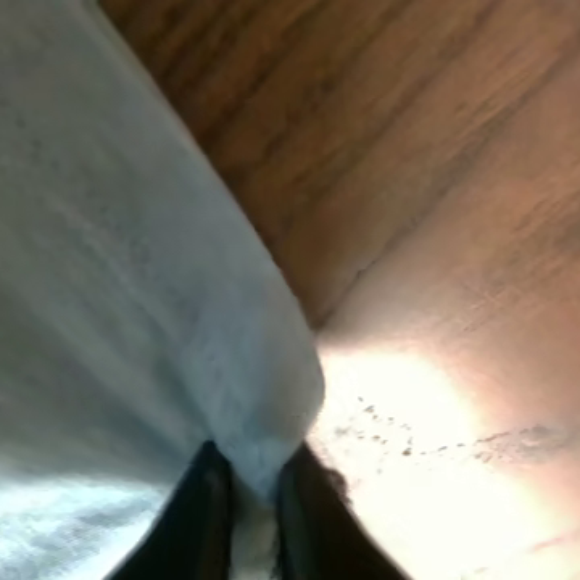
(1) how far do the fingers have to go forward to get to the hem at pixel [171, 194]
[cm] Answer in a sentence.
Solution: To be level with the hem at pixel [171, 194], the gripper must still advance 0.7 cm.
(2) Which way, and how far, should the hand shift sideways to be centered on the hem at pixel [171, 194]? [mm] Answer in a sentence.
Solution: The left-right offset of the hem at pixel [171, 194] with respect to the end effector is 12 mm to the left.
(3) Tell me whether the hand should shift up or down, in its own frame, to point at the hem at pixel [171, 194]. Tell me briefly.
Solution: The gripper should go up.
